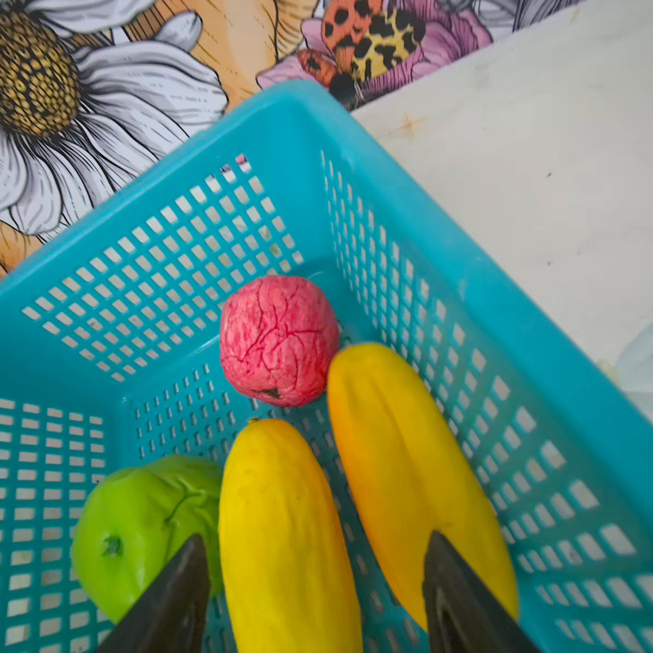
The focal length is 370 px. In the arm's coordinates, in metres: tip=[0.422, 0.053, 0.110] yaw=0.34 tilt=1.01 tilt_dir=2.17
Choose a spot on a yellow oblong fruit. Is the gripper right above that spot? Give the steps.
Yellow oblong fruit: pixel (294, 608)
Where the gripper would land: (371, 551)
Gap right in the picture ~ -0.028 m
Gap up in the picture ~ -0.018 m
Picture right, in the arm's axes = (cos(yaw), sin(yaw)) = (cos(0.34), sin(0.34)) = (0.943, 0.333)
Picture up, in the arm's axes = (-sin(yaw), cos(yaw)) = (-0.333, 0.943)
Move = gap right * picture right + gap up * picture up = -0.028 * (0.943, 0.333) + (-0.018) * (-0.333, 0.943) = (-0.020, -0.026) m
Goal = tip + move = (0.422, 0.053) + (-0.020, -0.026) = (0.402, 0.027) m
Length of the move = sqrt((-0.020)**2 + (-0.026)**2) = 0.033 m
Lined up (within 0.02 m)? 0.033 >= 0.02, so no
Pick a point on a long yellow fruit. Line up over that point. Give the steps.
Long yellow fruit: pixel (417, 493)
Where the gripper would land: (371, 551)
Gap right in the picture ~ 0.020 m
Gap up in the picture ~ 0.018 m
Picture right, in the arm's axes = (cos(yaw), sin(yaw)) = (cos(0.34), sin(0.34)) = (0.943, 0.333)
Picture up, in the arm's axes = (-sin(yaw), cos(yaw)) = (-0.333, 0.943)
Move = gap right * picture right + gap up * picture up = 0.020 * (0.943, 0.333) + 0.018 * (-0.333, 0.943) = (0.013, 0.024) m
Goal = tip + move = (0.422, 0.053) + (0.013, 0.024) = (0.435, 0.077) m
Length of the move = sqrt(0.013**2 + 0.024**2) = 0.027 m
Lined up before moving (within 0.02 m)? 0.027 >= 0.02, so no
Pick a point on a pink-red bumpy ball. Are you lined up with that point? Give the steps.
Pink-red bumpy ball: pixel (279, 327)
Where the gripper would land: (371, 551)
Gap right in the picture ~ -0.038 m
Gap up in the picture ~ 0.093 m
Picture right, in the arm's axes = (cos(yaw), sin(yaw)) = (cos(0.34), sin(0.34)) = (0.943, 0.333)
Picture up, in the arm's axes = (-sin(yaw), cos(yaw)) = (-0.333, 0.943)
Move = gap right * picture right + gap up * picture up = -0.038 * (0.943, 0.333) + 0.093 * (-0.333, 0.943) = (-0.067, 0.075) m
Goal = tip + move = (0.422, 0.053) + (-0.067, 0.075) = (0.355, 0.128) m
Length of the move = sqrt((-0.067)**2 + 0.075**2) = 0.101 m
Lined up (within 0.02 m)? 0.101 >= 0.02, so no
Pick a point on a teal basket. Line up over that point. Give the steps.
Teal basket: pixel (76, 384)
Where the gripper would land: (371, 551)
Gap right in the picture ~ -0.213 m
Gap up in the picture ~ 0.098 m
Picture right, in the arm's axes = (cos(yaw), sin(yaw)) = (cos(0.34), sin(0.34)) = (0.943, 0.333)
Picture up, in the arm's axes = (-sin(yaw), cos(yaw)) = (-0.333, 0.943)
Move = gap right * picture right + gap up * picture up = -0.213 * (0.943, 0.333) + 0.098 * (-0.333, 0.943) = (-0.233, 0.021) m
Goal = tip + move = (0.422, 0.053) + (-0.233, 0.021) = (0.189, 0.074) m
Length of the move = sqrt((-0.233)**2 + 0.021**2) = 0.234 m
Lined up before moving (within 0.02 m)? 0.234 >= 0.02, so no
